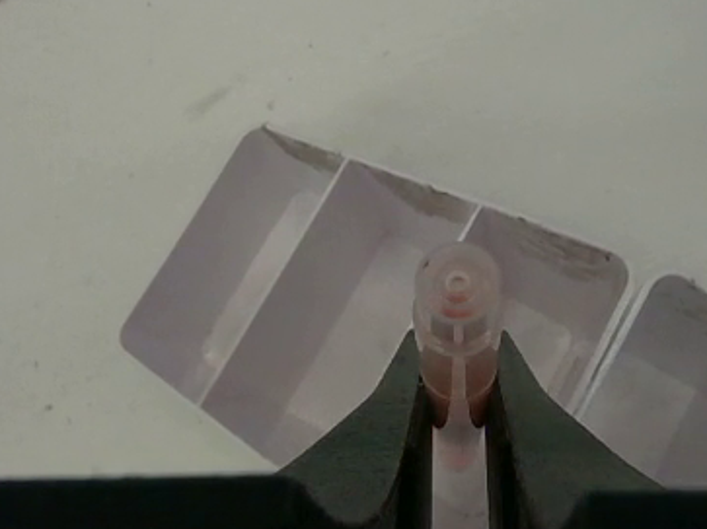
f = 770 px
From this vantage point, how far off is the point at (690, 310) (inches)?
7.9 inches
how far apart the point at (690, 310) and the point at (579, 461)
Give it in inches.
5.3 inches
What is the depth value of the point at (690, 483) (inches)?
11.3 inches
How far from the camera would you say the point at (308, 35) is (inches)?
14.6 inches
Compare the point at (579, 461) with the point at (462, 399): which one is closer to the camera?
the point at (579, 461)
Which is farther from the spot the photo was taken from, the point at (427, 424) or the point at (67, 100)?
the point at (67, 100)
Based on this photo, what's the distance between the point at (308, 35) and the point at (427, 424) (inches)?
11.4 inches
